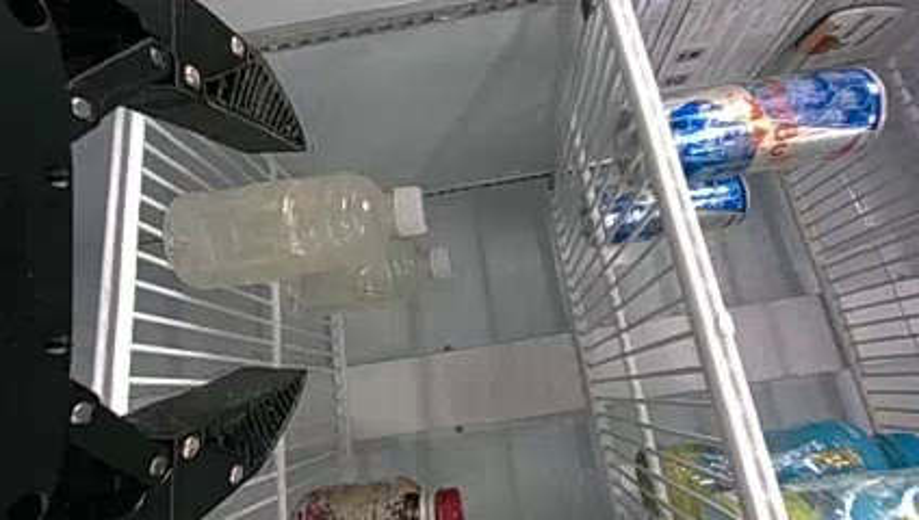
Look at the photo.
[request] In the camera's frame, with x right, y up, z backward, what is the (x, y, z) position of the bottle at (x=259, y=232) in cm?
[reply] (-12.1, 1.5, -27.3)
